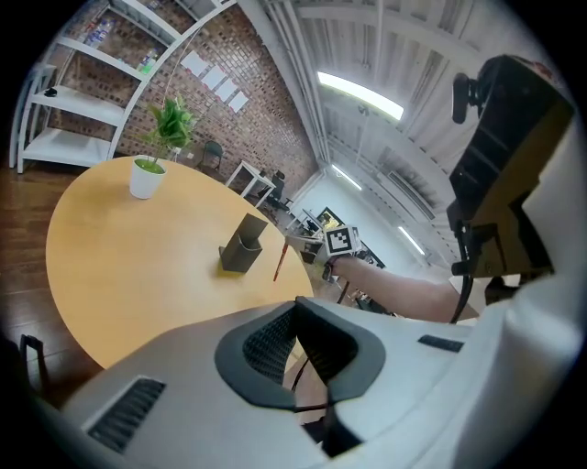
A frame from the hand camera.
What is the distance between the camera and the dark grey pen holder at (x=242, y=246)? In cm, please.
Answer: approximately 34.7 centimeters
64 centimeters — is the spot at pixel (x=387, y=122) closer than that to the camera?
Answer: no
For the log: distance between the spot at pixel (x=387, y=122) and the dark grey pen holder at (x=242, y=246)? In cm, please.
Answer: approximately 257.0 centimeters
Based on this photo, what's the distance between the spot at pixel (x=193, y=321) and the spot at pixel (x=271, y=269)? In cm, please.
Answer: approximately 33.4 centimeters
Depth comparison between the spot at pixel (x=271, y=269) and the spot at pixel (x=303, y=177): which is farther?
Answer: the spot at pixel (x=303, y=177)
